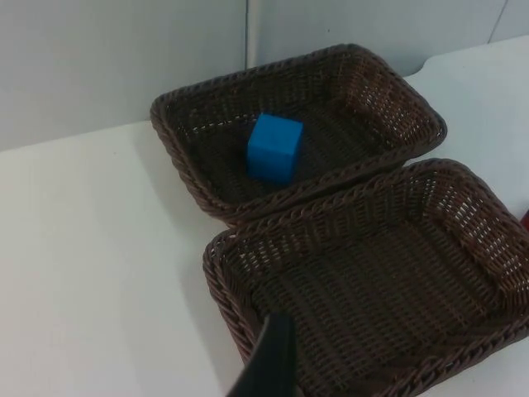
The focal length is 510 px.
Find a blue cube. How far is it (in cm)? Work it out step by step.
Position in the image: (274, 141)
Edge pixels: (265, 179), (280, 117)
Size in the image = √((280 - 265)² + (179 - 117)²) = 64 px
Actual size ≈ 6.9 cm
Distance = focal length × actual size / size in the image = 510 × 6.9 / 64 = 55.0 cm
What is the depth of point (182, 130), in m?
0.58
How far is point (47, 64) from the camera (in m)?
0.53
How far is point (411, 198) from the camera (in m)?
0.54
